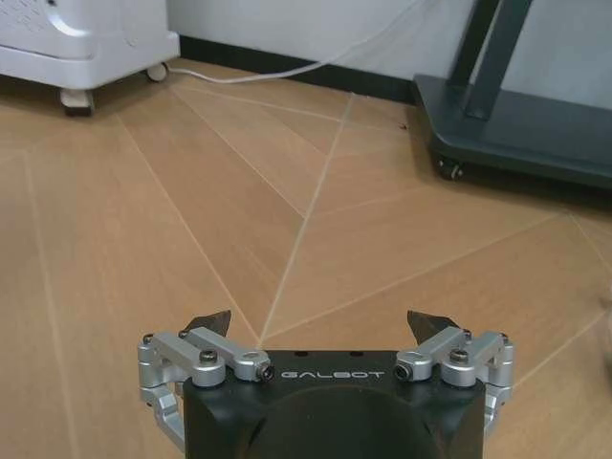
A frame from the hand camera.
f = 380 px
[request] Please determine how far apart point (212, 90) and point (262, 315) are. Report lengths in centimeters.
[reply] Estimated: 64.6 cm.
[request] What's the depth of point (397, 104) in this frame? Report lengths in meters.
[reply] I'd say 0.948 m.
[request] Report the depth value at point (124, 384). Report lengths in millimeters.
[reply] That's 272 mm.
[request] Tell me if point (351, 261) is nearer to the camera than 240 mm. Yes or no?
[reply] no
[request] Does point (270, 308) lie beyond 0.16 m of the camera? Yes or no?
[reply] yes
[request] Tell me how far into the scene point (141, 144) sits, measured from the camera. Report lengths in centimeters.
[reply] Around 57.8 cm.
